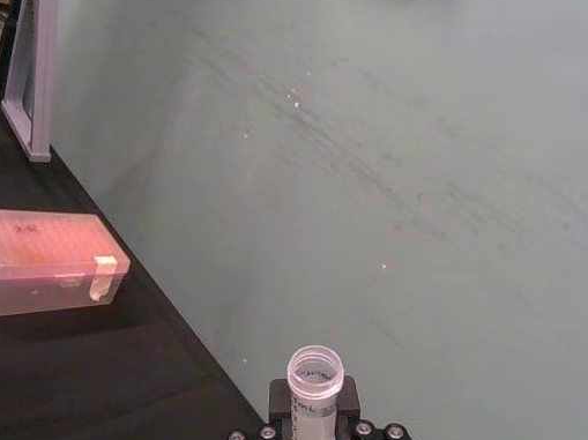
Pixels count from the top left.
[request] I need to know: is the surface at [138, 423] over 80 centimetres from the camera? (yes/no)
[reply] No.
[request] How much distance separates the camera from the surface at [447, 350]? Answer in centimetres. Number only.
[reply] 67.2
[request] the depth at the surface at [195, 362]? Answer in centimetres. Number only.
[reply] 44.4
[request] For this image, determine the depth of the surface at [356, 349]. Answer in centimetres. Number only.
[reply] 76.8
